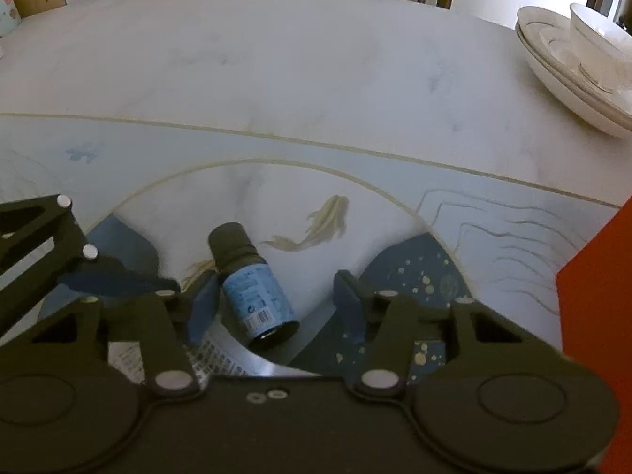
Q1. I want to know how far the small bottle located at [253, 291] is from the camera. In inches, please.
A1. 5.2 in.

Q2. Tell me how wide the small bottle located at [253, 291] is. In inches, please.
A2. 0.8 in.

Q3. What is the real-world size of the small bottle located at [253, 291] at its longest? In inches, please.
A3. 2.3 in.

